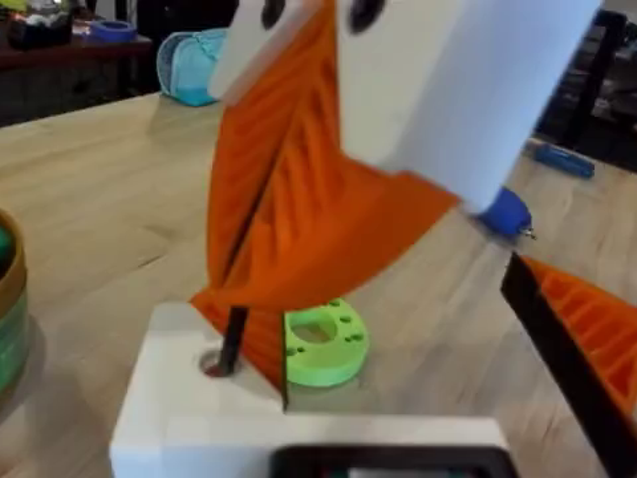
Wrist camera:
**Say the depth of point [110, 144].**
587 mm, roughly.

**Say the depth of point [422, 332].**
417 mm, roughly.

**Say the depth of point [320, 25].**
135 mm, roughly.

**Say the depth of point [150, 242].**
444 mm, roughly.

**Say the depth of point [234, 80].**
157 mm, roughly.

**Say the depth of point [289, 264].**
124 mm, roughly.

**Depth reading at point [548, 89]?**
About 107 mm.

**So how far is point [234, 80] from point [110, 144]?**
About 492 mm.

